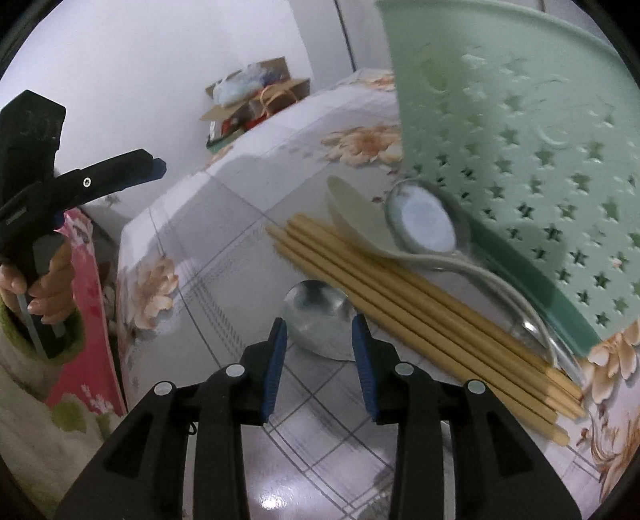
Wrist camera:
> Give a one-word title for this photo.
Utensils
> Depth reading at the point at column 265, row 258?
Somewhere near 178 millimetres.
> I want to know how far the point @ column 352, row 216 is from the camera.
Close to 136 millimetres.
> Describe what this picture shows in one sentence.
A black gripper is held over a table with a floral and checked cover, where wooden chopsticks and spoons lie beside a pale green plastic basket, while a hand holds another black device at the left.
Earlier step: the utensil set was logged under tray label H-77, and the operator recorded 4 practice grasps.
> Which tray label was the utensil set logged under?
The utensil set was logged under tray label H-77.
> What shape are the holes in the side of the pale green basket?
Small stars
